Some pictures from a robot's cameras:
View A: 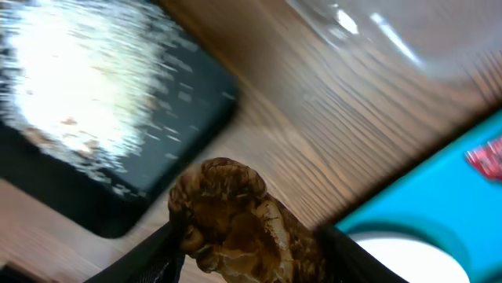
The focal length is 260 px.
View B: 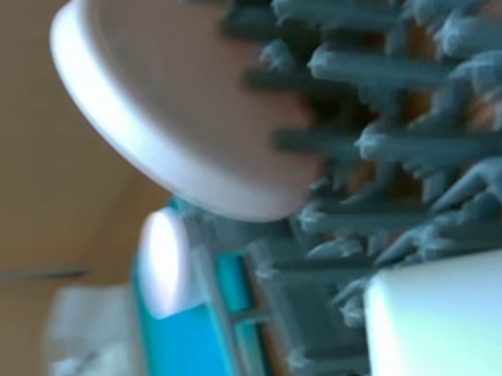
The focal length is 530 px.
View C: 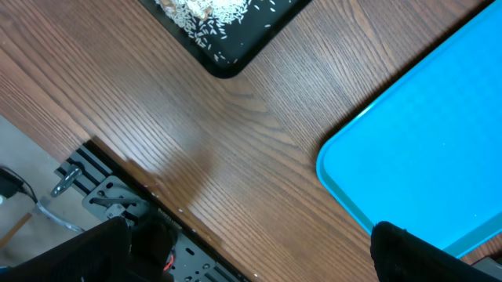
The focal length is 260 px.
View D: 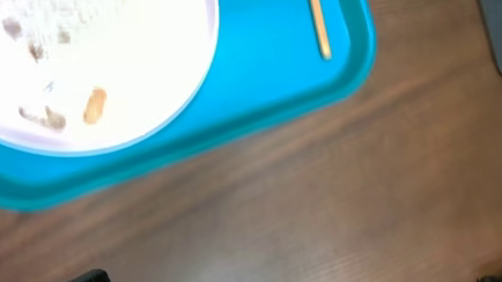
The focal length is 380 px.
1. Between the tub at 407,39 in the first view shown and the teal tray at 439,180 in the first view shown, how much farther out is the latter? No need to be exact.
Compared with the tub at 407,39 in the first view shown, the teal tray at 439,180 in the first view shown is farther from the lens by 4 centimetres.
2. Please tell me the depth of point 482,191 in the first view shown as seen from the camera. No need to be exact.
The estimated depth of point 482,191 in the first view shown from the camera is 23 centimetres.
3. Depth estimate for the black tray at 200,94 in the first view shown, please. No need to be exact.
Looking through the camera, the black tray at 200,94 in the first view shown is about 20 centimetres away.
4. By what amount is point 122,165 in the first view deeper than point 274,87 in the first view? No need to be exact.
Taking point 274,87 in the first view as the reference, point 122,165 in the first view is farther away by 3 centimetres.
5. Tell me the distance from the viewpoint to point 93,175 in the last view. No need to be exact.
The distance from the camera to point 93,175 in the last view comes out to 27 centimetres.
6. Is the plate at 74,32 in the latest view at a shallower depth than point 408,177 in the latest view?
yes
